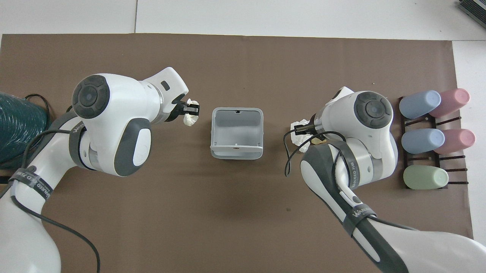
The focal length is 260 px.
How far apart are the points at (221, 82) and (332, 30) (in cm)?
44.2
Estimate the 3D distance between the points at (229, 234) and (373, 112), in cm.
59.0
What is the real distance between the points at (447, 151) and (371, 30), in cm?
48.5
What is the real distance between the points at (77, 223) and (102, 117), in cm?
60.2
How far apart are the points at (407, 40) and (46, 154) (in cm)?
111.5
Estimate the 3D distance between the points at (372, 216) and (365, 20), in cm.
80.5
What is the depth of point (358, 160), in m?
0.476
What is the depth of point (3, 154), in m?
0.712
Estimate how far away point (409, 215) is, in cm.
85.3
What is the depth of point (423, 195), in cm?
85.5
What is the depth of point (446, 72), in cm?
92.6
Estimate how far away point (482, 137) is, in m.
0.888
